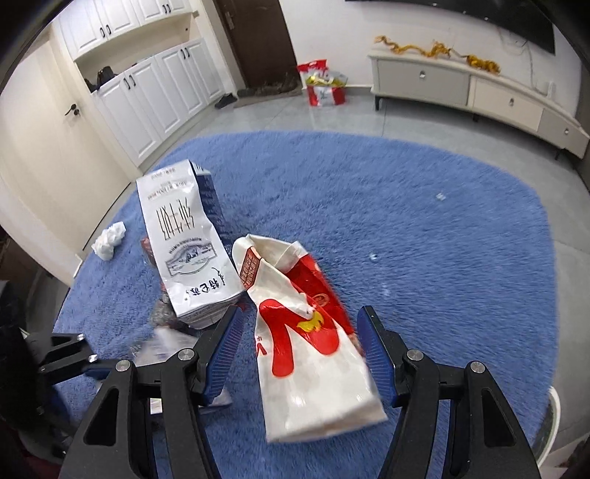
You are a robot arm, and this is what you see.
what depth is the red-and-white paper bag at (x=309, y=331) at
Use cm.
Depth: 11.2 cm.
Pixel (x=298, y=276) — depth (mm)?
Looks like 129 mm.
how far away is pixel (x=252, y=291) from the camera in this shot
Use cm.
Close to 13.1 cm.
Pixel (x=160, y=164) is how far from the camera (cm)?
About 35.7 cm.
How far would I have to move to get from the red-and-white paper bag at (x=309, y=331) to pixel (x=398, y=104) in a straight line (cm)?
It's about 171.6 cm.
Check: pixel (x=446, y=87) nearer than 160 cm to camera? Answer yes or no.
yes
